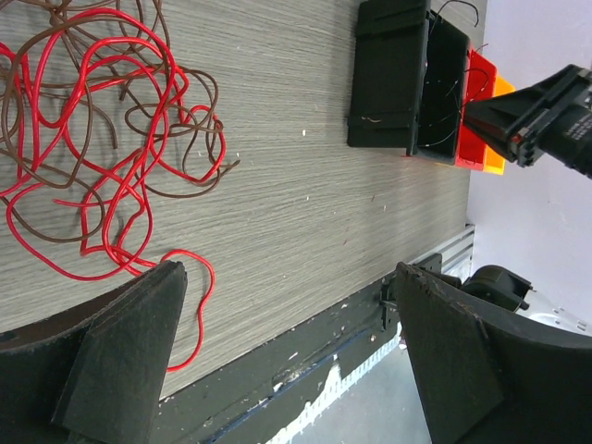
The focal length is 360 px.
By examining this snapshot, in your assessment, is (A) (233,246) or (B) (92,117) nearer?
(B) (92,117)

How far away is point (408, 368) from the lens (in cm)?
61.3

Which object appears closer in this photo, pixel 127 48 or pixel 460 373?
pixel 460 373

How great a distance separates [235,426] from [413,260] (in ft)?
1.19

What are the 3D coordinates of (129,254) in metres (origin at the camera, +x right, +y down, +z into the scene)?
(-0.104, 0.019, 0.226)

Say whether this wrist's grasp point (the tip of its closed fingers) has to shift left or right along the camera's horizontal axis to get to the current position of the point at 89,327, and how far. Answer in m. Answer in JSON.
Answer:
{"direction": "left", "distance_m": 0.043}

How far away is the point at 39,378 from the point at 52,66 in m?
0.18

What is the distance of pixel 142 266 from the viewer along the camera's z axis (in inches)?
9.31

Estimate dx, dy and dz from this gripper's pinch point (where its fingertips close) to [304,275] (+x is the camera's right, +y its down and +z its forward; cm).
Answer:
(1.1, 3.3, 21.7)

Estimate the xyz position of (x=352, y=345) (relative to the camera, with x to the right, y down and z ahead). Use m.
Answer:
(0.070, 0.153, 0.456)

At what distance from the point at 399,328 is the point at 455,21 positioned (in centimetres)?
48.6

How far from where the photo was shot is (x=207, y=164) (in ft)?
0.86

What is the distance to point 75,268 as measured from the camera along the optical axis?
20.6cm

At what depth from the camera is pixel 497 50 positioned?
68.7cm

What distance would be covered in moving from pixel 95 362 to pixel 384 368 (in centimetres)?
52.6

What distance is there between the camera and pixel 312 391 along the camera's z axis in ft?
1.32

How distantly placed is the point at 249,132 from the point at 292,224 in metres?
0.10

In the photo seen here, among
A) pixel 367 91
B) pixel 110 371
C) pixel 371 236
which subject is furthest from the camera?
pixel 371 236

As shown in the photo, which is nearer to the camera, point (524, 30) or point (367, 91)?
point (367, 91)

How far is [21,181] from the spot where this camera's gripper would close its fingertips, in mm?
124

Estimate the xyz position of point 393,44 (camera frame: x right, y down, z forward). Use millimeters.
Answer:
(90, -168, 337)

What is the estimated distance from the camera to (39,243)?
7.50 inches

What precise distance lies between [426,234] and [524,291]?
0.17 m

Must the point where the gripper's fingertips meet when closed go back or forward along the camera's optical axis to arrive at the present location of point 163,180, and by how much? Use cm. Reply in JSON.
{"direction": "forward", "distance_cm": 8.9}

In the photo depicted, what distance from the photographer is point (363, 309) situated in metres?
0.47

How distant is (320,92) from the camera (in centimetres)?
34.4

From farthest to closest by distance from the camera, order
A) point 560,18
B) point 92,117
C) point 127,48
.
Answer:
point 560,18 → point 127,48 → point 92,117
